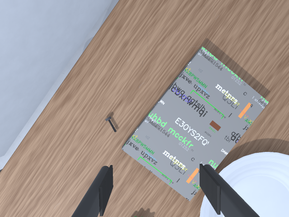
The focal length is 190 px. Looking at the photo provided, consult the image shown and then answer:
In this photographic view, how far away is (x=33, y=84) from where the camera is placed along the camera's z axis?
797mm

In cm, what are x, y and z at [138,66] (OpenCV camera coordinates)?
(-1.1, -8.3, 38.0)

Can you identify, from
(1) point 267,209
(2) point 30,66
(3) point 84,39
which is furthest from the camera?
(3) point 84,39

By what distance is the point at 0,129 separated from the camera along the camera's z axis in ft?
2.585

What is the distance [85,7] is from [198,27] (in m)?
0.595

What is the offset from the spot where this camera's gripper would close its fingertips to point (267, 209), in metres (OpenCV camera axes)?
(0.253, 0.164, 0.266)

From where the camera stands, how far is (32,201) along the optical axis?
38.4 centimetres

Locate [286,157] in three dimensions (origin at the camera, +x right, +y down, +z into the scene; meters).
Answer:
(0.284, 0.098, 0.380)

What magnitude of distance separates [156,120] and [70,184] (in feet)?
0.711

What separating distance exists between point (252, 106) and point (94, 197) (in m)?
0.367

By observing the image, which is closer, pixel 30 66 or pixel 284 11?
pixel 284 11

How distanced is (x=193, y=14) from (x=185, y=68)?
0.114 m

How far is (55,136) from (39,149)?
0.132 ft

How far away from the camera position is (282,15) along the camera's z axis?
0.388 meters

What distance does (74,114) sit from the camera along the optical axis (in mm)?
379

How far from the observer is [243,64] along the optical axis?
389mm

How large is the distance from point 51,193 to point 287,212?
49.5cm

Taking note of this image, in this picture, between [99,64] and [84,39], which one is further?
[84,39]

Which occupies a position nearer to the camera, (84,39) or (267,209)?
(267,209)

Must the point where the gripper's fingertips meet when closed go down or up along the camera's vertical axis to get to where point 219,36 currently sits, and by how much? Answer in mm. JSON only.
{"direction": "up", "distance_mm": 193}

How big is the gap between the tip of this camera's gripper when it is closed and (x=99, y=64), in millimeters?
291

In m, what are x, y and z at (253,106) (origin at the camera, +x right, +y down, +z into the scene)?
(0.212, -0.004, 0.372)

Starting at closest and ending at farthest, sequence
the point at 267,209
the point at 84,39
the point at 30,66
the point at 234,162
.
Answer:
1. the point at 234,162
2. the point at 267,209
3. the point at 30,66
4. the point at 84,39

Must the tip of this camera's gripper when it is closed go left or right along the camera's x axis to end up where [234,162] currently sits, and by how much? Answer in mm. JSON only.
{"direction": "right", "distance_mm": 168}

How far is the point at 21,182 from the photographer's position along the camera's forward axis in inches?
15.00

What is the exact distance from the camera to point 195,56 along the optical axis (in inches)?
14.29

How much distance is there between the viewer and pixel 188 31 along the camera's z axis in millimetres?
381
